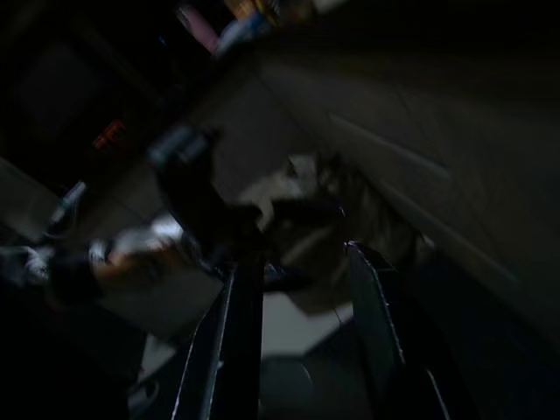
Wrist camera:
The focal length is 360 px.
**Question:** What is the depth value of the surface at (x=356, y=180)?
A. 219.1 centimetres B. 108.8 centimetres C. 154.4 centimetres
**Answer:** B.

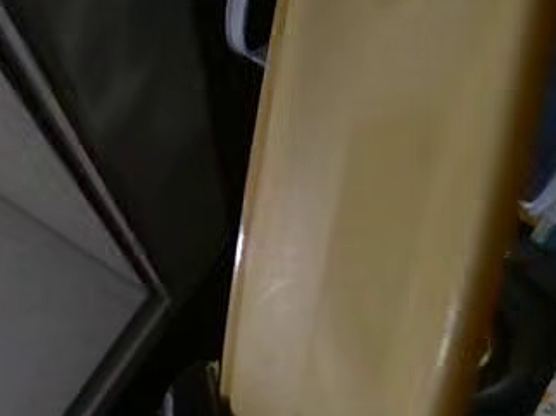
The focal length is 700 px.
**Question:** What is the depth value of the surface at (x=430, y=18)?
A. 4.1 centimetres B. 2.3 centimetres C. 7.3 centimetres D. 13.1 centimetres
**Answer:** C.

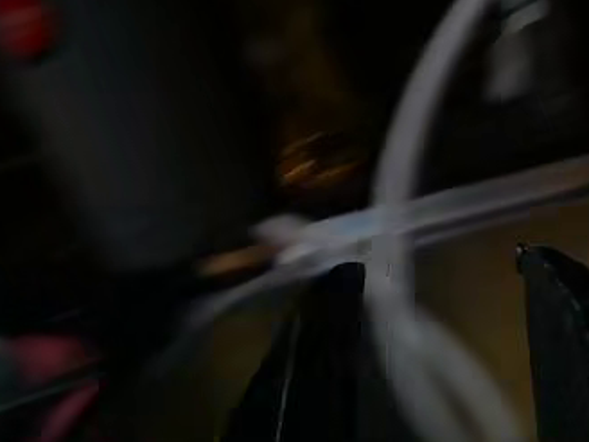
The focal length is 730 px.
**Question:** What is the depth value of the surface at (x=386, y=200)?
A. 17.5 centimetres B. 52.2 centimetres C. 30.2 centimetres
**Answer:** C.

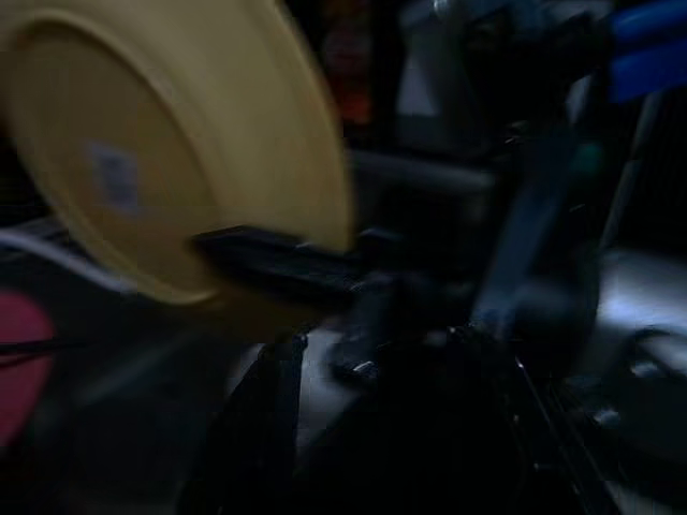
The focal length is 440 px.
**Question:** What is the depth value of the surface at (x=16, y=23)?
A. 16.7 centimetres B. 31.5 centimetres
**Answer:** A.

